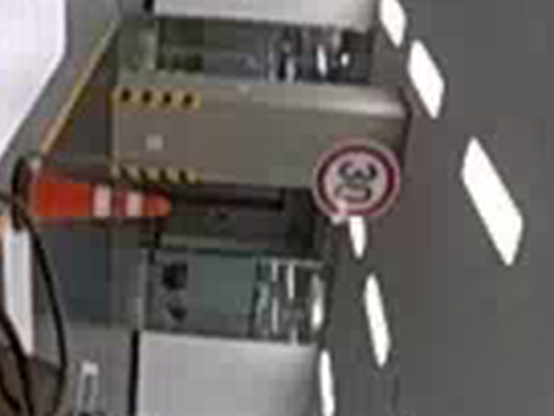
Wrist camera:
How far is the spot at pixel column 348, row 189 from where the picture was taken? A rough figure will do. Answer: ~5.0 m.
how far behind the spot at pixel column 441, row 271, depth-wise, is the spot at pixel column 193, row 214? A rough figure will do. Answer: ~4.4 m.
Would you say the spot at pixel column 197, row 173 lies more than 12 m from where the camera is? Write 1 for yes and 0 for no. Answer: 0
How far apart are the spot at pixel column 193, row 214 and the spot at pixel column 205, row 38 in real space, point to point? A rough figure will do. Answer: ~2.1 m.
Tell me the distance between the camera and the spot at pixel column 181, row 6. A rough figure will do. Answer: ~10.4 m.
